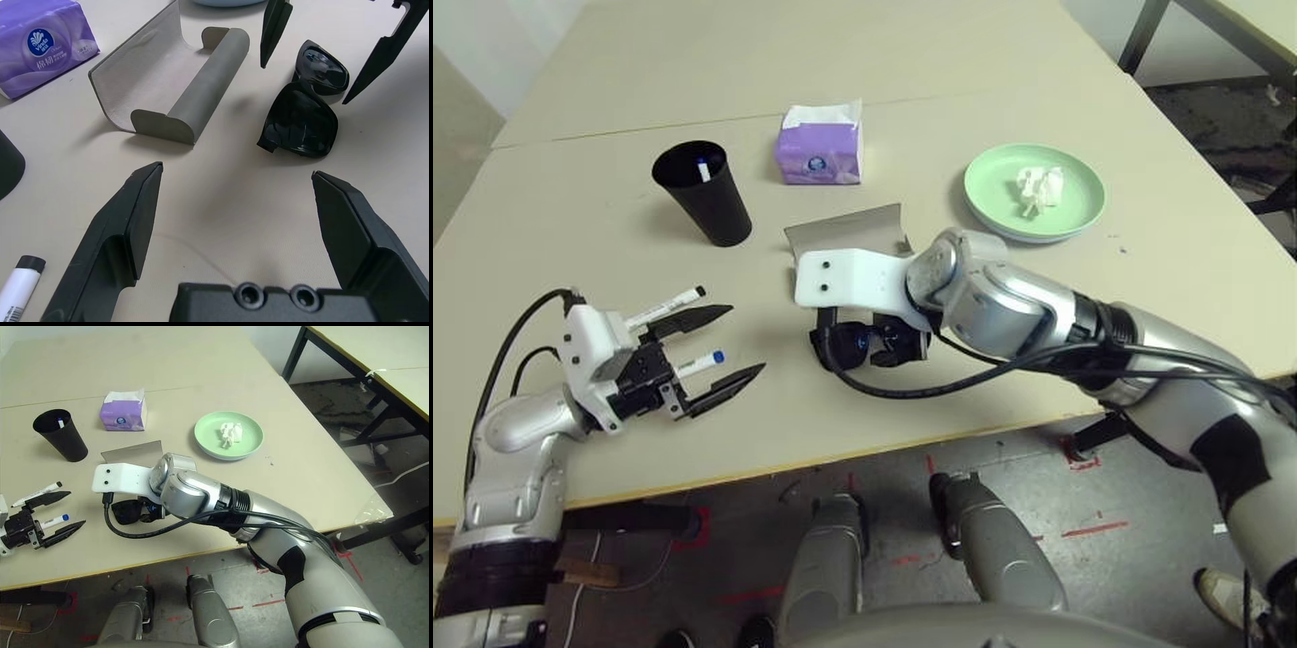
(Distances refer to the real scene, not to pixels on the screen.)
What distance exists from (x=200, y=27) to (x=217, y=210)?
0.29 meters

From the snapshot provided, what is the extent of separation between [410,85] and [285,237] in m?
0.20

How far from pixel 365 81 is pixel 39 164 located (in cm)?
26.9

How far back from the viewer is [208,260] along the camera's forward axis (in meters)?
0.15

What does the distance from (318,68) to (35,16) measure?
0.29m

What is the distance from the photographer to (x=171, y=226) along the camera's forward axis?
17.1 cm

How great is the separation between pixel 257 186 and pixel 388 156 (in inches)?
3.95

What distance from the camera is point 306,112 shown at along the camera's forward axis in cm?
20.6

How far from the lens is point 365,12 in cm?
34.2

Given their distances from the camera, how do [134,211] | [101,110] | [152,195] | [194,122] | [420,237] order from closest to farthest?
[134,211], [152,195], [420,237], [194,122], [101,110]

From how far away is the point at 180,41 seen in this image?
1.049ft

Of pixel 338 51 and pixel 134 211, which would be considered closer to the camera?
pixel 134 211

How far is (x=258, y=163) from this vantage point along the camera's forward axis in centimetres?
19.8

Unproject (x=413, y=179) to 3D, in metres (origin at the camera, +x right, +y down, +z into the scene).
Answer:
(0.136, 0.012, 0.177)

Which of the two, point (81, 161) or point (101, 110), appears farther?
point (101, 110)

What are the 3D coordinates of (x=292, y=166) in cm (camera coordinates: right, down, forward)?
(5.8, 0.3, 19.4)

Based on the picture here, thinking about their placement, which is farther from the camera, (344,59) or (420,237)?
(344,59)

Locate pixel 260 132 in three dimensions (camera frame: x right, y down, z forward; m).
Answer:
(0.039, -0.025, 0.220)

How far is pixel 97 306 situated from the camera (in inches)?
2.77

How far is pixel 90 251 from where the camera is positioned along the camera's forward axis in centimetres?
7.3

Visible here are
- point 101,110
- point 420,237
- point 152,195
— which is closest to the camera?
point 152,195

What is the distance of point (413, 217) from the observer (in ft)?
0.52
